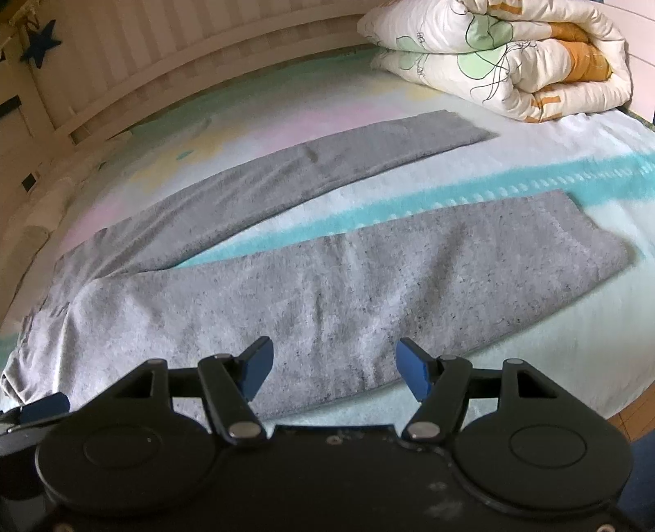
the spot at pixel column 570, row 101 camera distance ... 43.6cm.
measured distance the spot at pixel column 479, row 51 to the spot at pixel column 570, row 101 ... 23.2cm.
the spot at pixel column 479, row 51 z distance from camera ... 44.6cm.
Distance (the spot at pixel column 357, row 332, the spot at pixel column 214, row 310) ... 16.6cm.
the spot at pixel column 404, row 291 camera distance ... 28.7cm.
